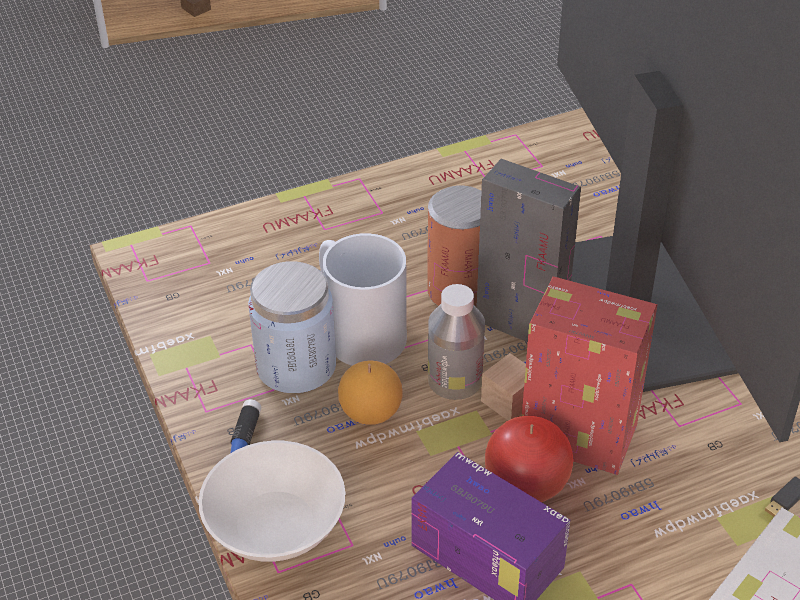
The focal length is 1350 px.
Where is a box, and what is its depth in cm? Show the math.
Position in the image: (523, 243)
Edges: (479, 246), (573, 256)
Size in the image = √((573 − 479)² + (256 − 246)²) = 95 px
Actual size ≈ 9.3 cm
Distance = focal length × actual size / size in the image = 1350 × 9.3 / 95 = 132.2 cm
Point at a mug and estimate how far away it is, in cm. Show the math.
Position in the image: (366, 310)
Edges: (333, 300), (405, 296)
Size in the image = √((405 − 333)² + (300 − 296)²) = 72 px
Actual size ≈ 7.0 cm
Distance = focal length × actual size / size in the image = 1350 × 7.0 / 72 = 131.2 cm
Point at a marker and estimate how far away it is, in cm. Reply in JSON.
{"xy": [245, 424], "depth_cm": 127.6}
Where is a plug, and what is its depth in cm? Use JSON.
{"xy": [785, 497], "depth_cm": 121.8}
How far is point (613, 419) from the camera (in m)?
1.203
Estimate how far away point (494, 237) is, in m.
1.307
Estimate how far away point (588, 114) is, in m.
1.452
